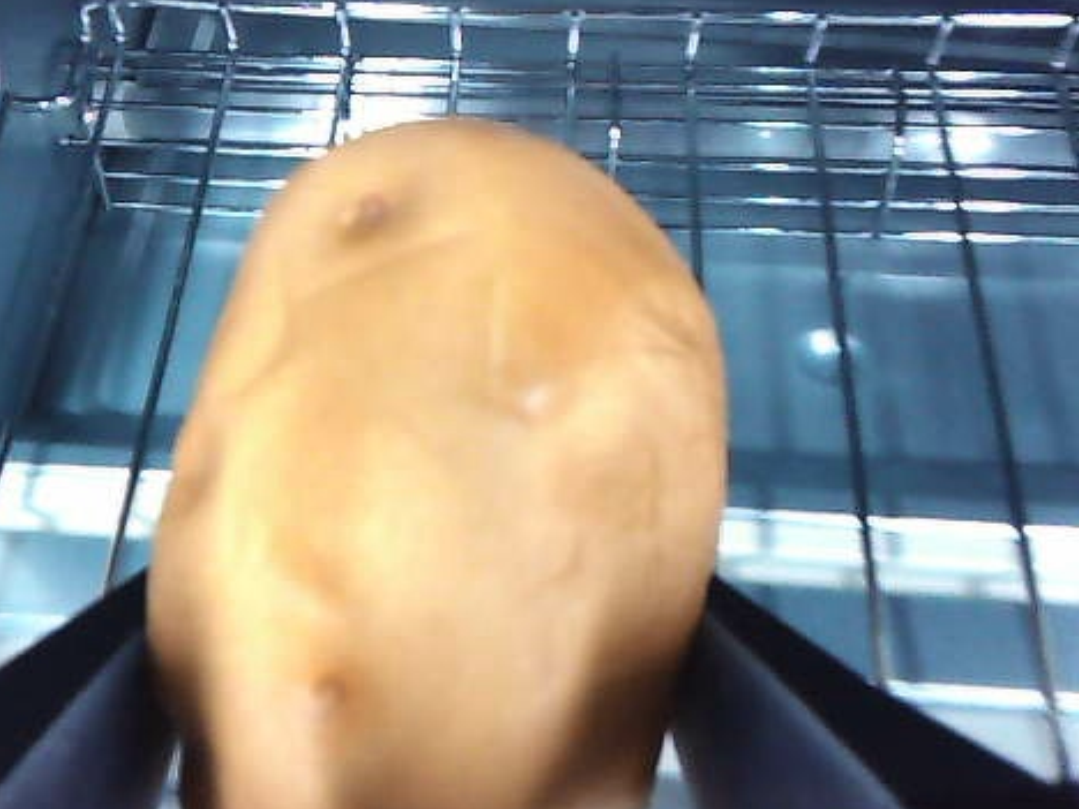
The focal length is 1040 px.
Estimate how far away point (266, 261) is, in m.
0.10
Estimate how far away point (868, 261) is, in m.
0.25
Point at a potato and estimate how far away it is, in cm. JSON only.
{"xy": [443, 517], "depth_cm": 8.2}
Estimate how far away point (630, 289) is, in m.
0.09
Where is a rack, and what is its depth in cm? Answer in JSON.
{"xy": [884, 148], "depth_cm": 26.2}
